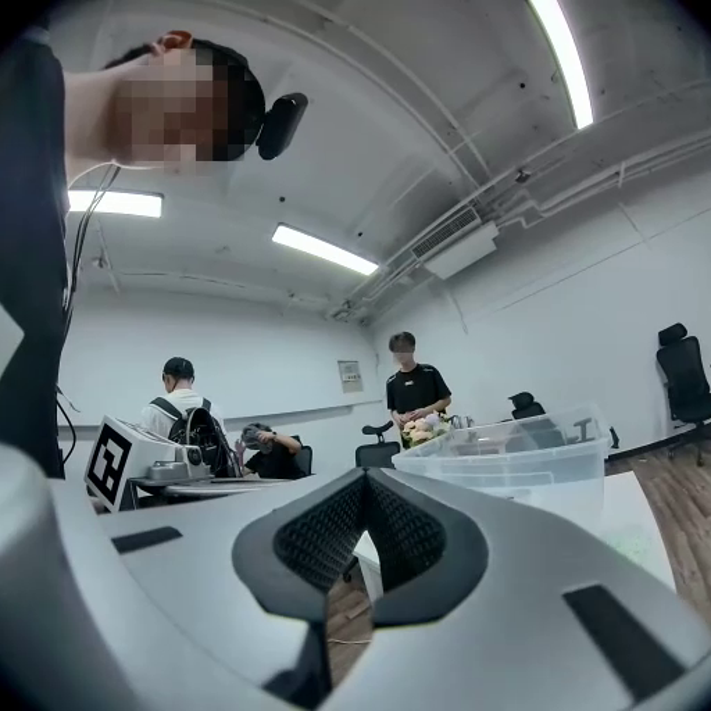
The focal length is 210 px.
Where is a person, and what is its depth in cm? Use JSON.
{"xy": [415, 397], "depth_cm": 163.3}
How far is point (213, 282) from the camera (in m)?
2.08
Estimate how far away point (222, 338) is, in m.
2.29
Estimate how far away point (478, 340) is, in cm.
273.1
